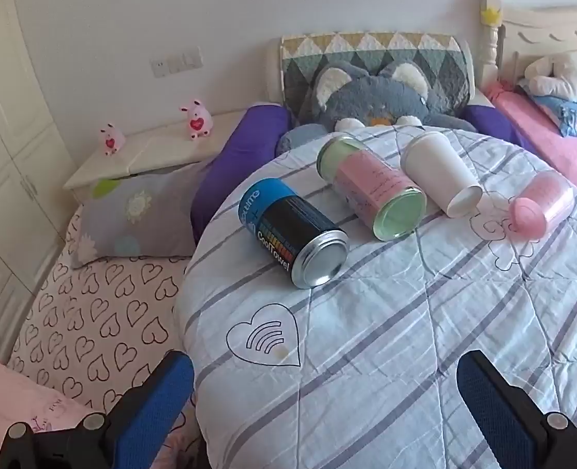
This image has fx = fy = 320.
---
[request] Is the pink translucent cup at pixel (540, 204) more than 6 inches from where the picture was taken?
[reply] Yes
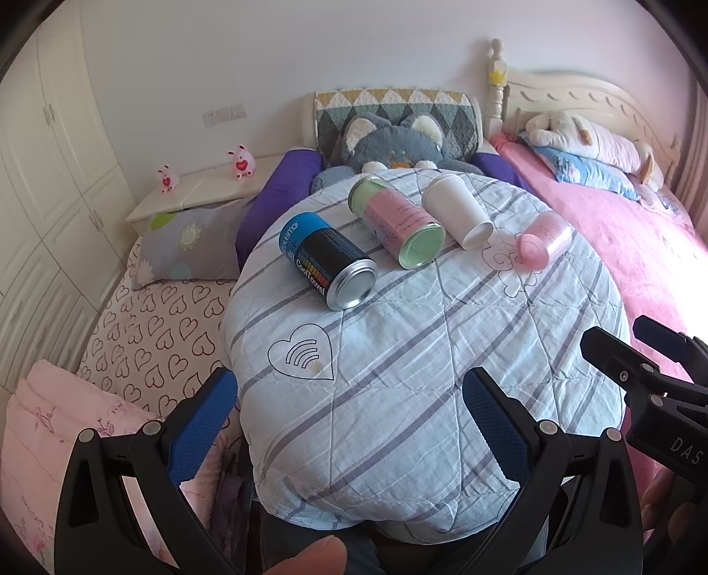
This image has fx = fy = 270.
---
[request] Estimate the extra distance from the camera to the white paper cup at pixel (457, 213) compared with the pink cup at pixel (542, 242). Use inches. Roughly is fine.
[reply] 2 inches
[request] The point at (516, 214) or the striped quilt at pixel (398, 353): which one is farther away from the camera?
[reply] The point at (516, 214)
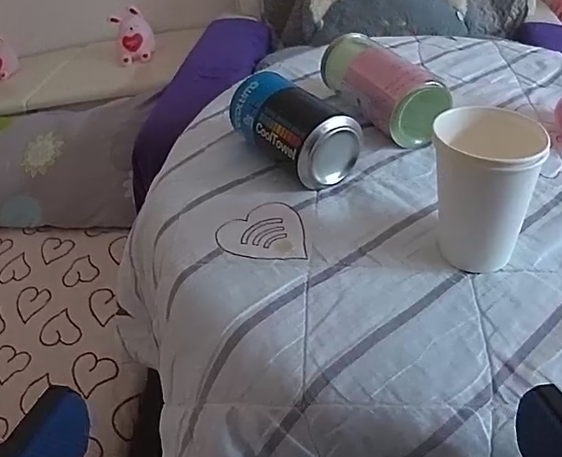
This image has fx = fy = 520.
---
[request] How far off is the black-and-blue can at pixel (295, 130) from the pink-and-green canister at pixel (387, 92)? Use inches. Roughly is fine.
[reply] 4 inches
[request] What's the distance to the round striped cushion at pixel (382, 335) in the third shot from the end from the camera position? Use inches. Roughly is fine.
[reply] 10 inches
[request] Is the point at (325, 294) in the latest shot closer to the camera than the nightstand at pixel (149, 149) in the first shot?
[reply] Yes
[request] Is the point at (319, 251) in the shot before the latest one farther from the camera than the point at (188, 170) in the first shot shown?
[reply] No
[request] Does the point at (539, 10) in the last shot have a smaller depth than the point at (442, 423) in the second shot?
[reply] No
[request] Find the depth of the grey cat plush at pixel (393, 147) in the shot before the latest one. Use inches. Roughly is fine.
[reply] 34 inches
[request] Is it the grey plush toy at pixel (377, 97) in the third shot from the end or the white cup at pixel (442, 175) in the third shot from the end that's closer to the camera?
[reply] The white cup
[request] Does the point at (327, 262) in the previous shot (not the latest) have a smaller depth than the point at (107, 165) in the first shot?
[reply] Yes
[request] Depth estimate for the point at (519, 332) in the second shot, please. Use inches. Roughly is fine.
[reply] 10 inches
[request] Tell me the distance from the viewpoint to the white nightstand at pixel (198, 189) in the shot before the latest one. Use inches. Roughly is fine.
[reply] 46 inches
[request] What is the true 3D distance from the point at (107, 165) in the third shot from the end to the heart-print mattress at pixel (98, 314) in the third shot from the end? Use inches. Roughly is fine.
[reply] 30 inches
